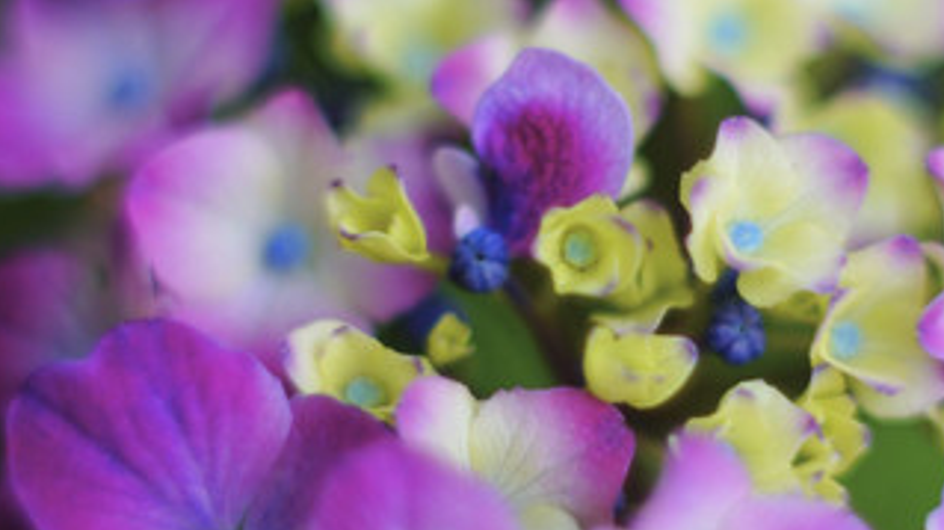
The span of the tiny yellow floret at pixel (350, 368) along its longest direction is 1.0cm.
The distance between the lens and the tiny yellow floret at pixel (350, 368) is 20.2cm.
